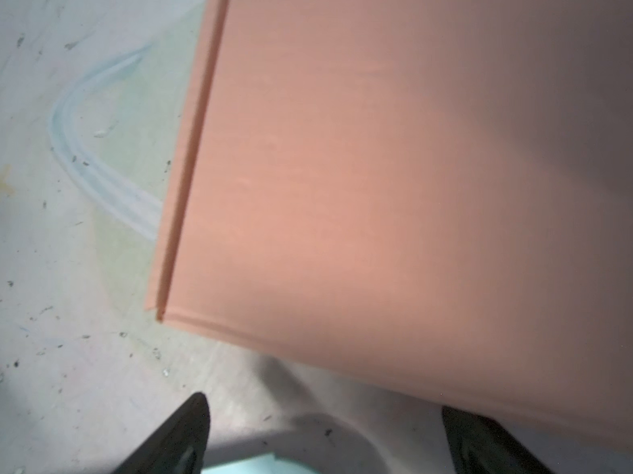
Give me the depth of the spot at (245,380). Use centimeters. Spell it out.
Twelve centimetres.
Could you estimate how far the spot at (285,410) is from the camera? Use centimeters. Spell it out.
Eleven centimetres.
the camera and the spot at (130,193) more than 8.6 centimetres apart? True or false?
True.
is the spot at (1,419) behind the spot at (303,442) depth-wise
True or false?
True.
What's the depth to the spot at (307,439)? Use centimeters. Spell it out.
Eleven centimetres.
